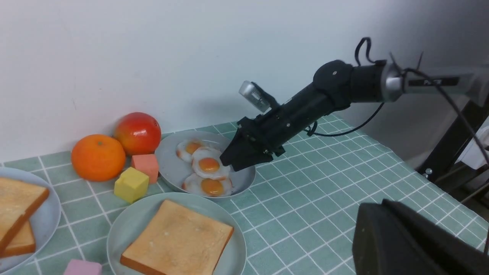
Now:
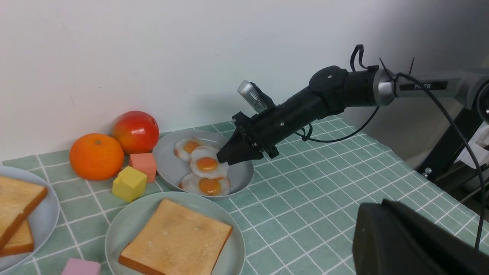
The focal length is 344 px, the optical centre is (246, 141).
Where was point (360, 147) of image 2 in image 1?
[361, 148]
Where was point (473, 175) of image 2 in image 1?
[473, 175]
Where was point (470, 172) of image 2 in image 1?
[470, 173]
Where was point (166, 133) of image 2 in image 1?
[168, 135]
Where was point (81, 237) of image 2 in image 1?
[83, 238]
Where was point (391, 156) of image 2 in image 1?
[392, 157]
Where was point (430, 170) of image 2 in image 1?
[430, 171]
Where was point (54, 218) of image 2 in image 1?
[55, 219]
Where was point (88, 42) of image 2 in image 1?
[90, 44]
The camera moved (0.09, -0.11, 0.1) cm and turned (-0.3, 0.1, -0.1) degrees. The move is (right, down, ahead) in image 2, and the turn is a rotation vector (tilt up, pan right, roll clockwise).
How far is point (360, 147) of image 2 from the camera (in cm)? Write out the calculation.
In image 1: (361, 148)
Lens distortion: small
With the camera's turn undone = (361, 148) rotated by (0.3, -0.1, 0.1) degrees = (360, 146)
Disparity in y = 146 - 147 = -1 px, too small to triangulate
Depth by eye ~ 91.0 cm
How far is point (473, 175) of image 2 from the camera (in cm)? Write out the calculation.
In image 1: (473, 175)
Lens distortion: small
With the camera's turn undone = (473, 175) rotated by (0.3, -0.1, 0.1) degrees = (472, 174)
Disparity in x = 472 - 473 = -1 px, too small to triangulate
Depth by eye ~ 93.1 cm
